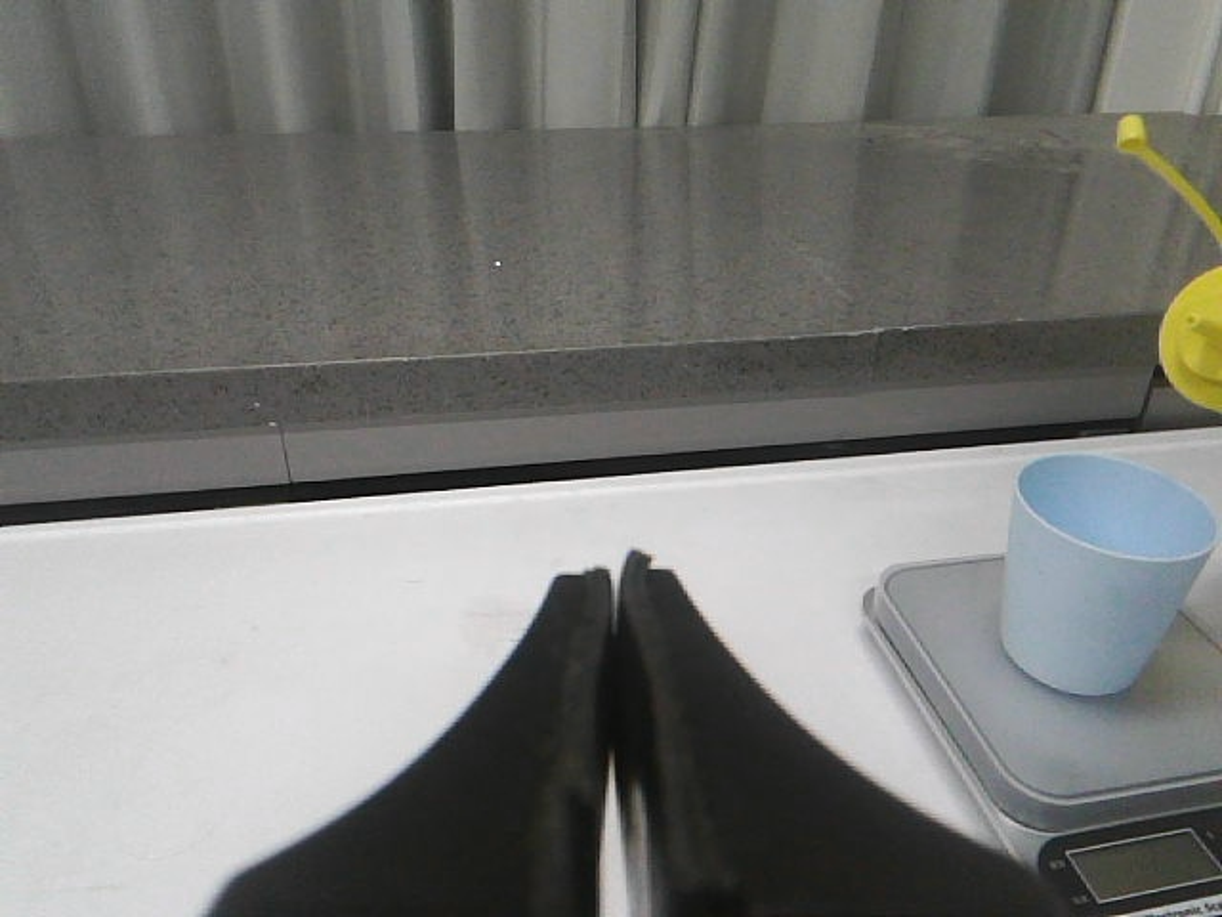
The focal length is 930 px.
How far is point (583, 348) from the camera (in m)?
0.566
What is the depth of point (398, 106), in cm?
107.6
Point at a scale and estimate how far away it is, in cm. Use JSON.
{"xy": [1096, 788], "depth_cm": 35.9}
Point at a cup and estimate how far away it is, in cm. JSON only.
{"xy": [1096, 568], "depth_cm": 35.4}
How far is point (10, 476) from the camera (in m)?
0.556
